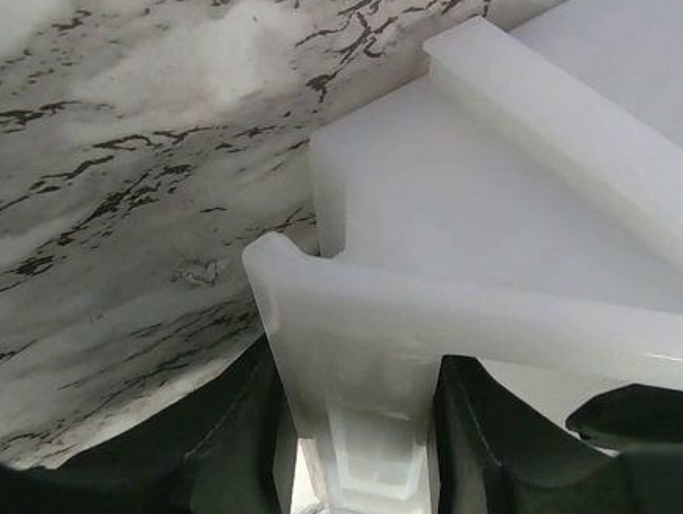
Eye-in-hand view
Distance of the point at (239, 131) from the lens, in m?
0.104 m
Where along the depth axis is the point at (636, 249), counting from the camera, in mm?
104 mm
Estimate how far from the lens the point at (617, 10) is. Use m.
0.135 m
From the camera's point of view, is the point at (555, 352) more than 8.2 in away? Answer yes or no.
No
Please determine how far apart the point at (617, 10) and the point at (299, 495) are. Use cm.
20.7 cm
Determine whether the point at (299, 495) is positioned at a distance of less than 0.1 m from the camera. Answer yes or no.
No
